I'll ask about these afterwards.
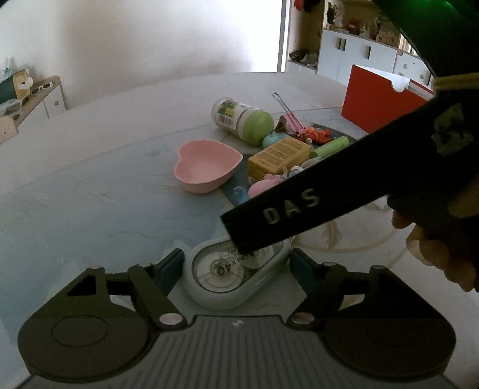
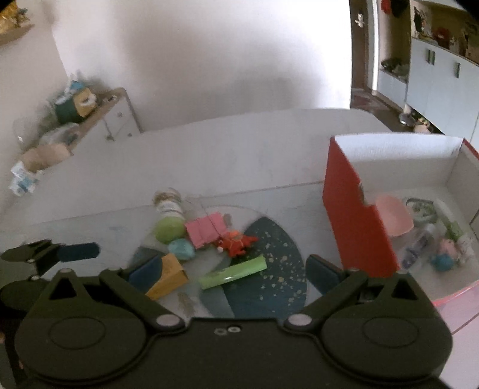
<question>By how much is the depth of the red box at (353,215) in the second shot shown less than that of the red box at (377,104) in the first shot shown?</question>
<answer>7.8 cm.</answer>
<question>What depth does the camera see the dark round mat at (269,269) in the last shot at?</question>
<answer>25.4 cm.</answer>
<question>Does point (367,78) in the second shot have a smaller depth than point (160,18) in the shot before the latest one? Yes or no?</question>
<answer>No.</answer>
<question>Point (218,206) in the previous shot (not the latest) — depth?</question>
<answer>20.7 cm.</answer>
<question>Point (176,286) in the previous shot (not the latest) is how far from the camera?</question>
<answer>14.8 cm.</answer>
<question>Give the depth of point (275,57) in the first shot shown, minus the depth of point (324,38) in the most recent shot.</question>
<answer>35.7 cm.</answer>
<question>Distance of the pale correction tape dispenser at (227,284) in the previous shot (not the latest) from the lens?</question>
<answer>12.7 cm.</answer>
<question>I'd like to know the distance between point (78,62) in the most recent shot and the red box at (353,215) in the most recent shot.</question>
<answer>141.5 cm.</answer>
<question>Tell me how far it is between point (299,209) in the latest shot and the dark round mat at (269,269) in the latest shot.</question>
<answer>10.2 cm.</answer>
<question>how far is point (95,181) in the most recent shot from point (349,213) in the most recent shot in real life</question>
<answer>52.6 cm.</answer>
